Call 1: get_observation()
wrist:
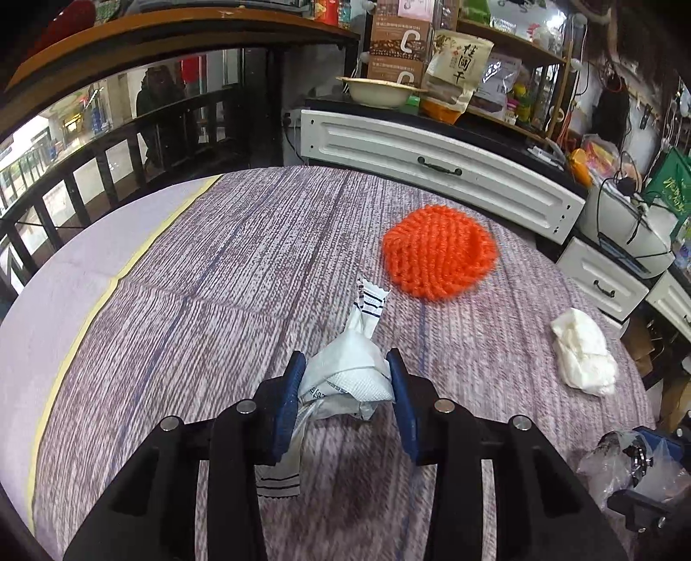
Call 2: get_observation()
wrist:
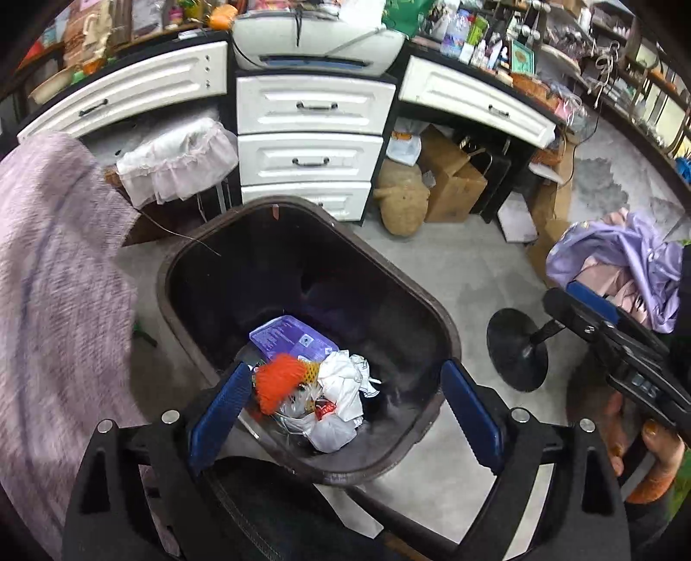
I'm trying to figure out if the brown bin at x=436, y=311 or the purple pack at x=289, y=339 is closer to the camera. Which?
Out of the brown bin at x=436, y=311 and the purple pack at x=289, y=339, closest to the camera is the brown bin.
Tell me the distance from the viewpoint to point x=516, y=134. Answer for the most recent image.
Looking through the camera, point x=516, y=134 is about 0.763 metres away.
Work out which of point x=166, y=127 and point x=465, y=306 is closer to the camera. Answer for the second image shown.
Between point x=166, y=127 and point x=465, y=306, the one closer to the camera is point x=166, y=127.
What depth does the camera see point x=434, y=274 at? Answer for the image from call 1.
By my estimate, point x=434, y=274 is 0.173 metres from the camera.
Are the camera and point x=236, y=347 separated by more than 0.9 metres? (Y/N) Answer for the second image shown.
N.
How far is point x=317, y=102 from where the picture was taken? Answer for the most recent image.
The range from the camera to point x=317, y=102 is 0.580 metres.
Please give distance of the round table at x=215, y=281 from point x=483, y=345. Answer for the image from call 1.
Going straight from the round table at x=215, y=281 to point x=483, y=345 covers 0.196 metres.
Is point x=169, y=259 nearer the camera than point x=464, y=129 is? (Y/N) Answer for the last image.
Y.
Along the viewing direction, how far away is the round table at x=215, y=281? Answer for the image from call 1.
The range from the camera to the round table at x=215, y=281 is 0.180 metres.
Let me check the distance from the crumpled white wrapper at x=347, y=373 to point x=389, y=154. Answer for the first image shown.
The actual distance between the crumpled white wrapper at x=347, y=373 and point x=389, y=154 is close to 0.643 metres.
